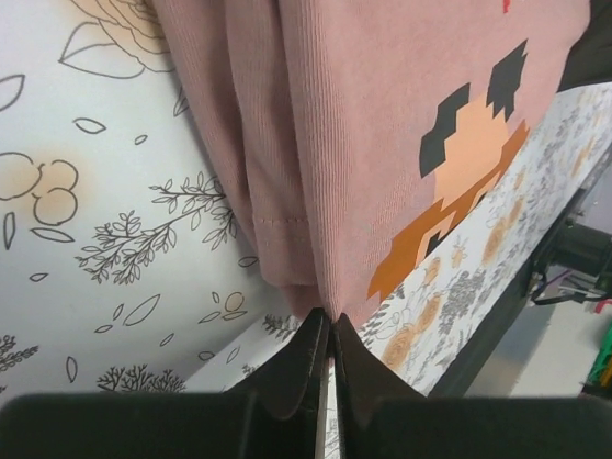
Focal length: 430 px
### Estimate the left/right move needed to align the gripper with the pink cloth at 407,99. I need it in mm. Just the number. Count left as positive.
-22

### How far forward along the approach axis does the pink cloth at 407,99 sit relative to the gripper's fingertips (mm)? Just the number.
31

